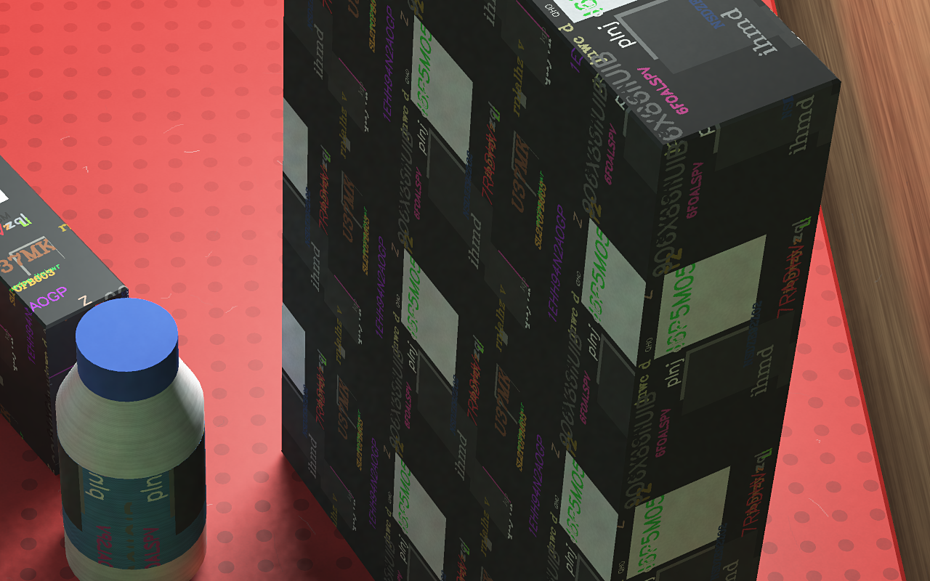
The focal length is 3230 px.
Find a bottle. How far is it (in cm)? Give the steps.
Location: (131, 449)
Edge pixels: (57, 442), (204, 437)
Size in the image = √((204 - 57)² + (442 - 437)²) = 147 px
Actual size ≈ 4.4 cm
Depth = focal length · actual size / size in the image = 3230 · 4.4 / 147 = 96.7 cm
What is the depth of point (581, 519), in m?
0.852
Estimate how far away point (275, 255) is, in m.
1.111
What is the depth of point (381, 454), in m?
0.967
